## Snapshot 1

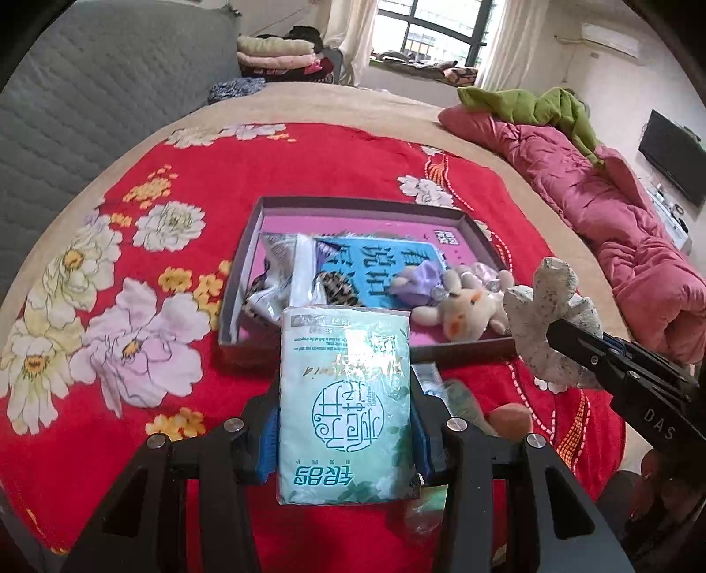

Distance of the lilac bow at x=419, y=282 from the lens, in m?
0.252 m
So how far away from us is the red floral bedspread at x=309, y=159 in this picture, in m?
0.448 m
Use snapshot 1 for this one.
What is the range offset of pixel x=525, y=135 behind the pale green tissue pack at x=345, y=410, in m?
0.613 m
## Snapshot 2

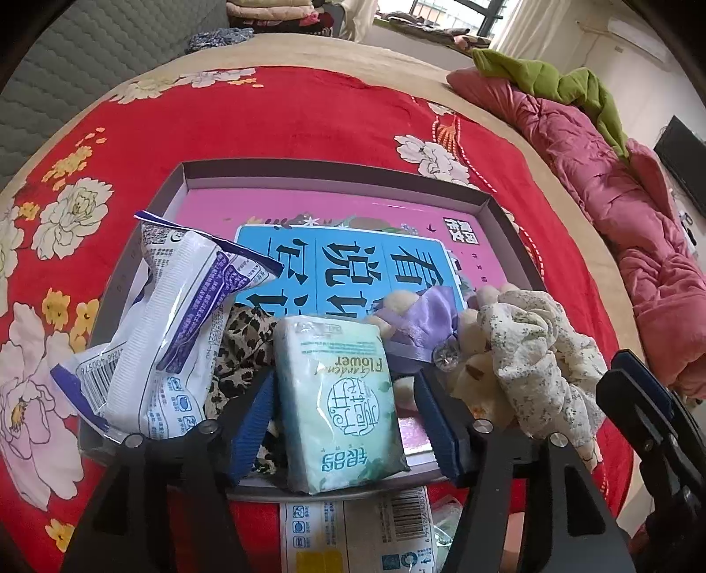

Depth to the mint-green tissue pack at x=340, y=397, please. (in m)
0.103 m
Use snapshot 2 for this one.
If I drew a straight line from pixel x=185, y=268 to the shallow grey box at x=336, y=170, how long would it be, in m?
0.167 m
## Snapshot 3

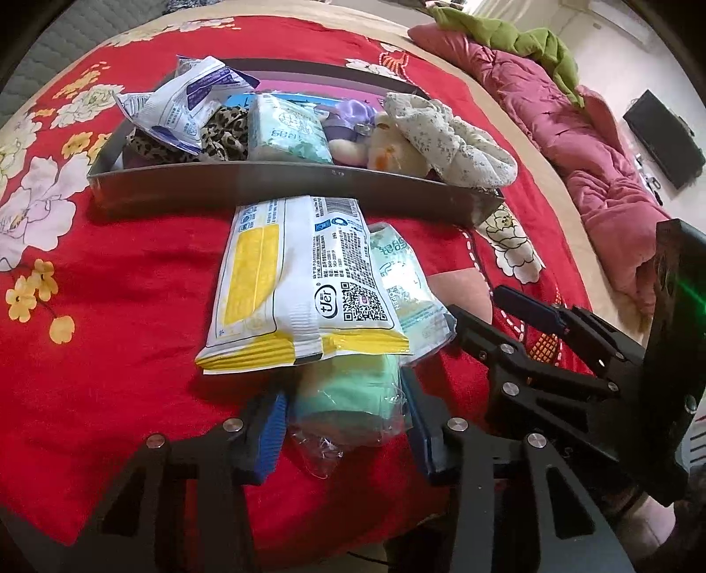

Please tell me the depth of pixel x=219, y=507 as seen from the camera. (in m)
0.043 m
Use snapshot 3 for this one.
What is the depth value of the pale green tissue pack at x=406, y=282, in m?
0.139 m
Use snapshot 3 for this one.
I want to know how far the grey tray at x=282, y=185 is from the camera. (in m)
0.143 m
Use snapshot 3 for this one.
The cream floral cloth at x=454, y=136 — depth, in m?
0.151 m
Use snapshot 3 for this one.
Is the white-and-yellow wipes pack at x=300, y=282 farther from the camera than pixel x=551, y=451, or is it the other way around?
the white-and-yellow wipes pack at x=300, y=282
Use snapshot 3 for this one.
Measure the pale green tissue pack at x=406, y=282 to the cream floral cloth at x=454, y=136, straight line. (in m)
0.112 m
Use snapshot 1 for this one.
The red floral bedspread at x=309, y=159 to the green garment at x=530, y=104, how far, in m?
0.959 m
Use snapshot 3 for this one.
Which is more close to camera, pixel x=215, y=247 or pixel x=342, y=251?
pixel x=342, y=251
